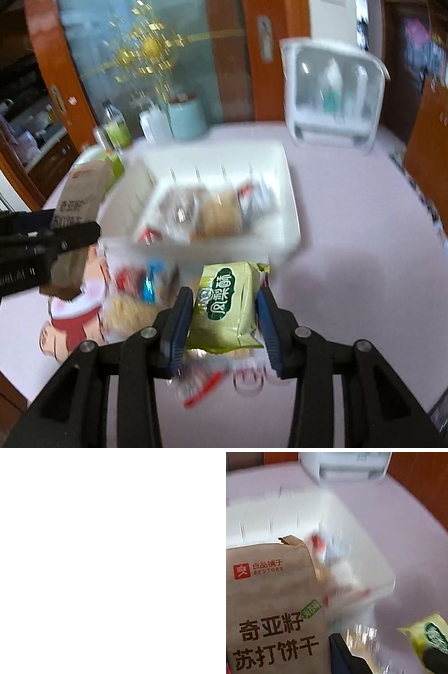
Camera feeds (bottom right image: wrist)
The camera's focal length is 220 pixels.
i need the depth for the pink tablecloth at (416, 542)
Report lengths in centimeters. Around 53.7 cm
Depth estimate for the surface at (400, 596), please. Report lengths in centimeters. Around 41.6 cm
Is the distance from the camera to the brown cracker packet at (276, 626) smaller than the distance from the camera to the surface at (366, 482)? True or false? True
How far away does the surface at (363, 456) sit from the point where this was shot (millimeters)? Around 551 mm
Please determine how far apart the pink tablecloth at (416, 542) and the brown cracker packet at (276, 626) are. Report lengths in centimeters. Around 50.5 cm
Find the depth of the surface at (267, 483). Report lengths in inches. Around 21.8 in
